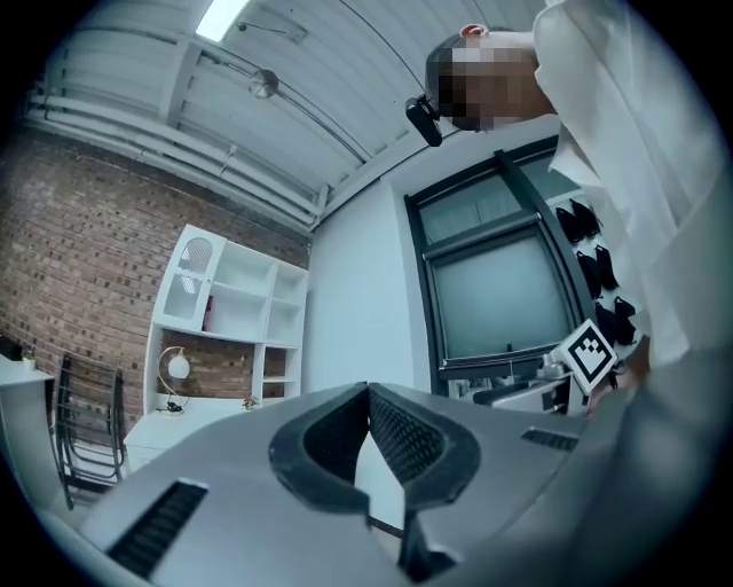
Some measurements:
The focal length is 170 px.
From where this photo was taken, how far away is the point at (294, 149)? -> 1.323 m
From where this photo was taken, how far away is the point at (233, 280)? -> 1.213 m
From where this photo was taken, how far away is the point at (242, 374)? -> 1.166 m
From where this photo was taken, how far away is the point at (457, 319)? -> 1.078 m
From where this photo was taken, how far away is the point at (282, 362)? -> 1.434 m
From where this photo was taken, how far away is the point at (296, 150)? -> 1.338 m
